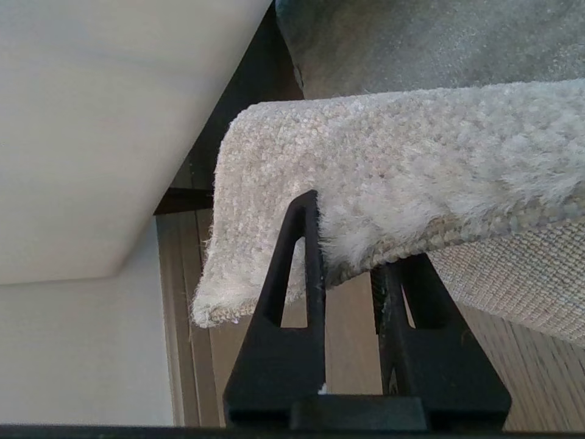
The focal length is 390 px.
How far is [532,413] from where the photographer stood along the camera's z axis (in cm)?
28.3

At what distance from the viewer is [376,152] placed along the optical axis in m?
0.132

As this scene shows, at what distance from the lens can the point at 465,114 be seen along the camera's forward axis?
125 mm

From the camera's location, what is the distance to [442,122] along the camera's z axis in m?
0.126
